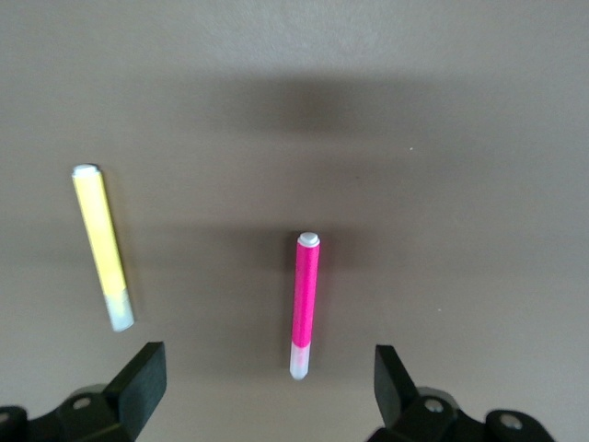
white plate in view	N
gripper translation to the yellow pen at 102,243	left by 129 millimetres, up by 34 millimetres, forward by 98 millimetres
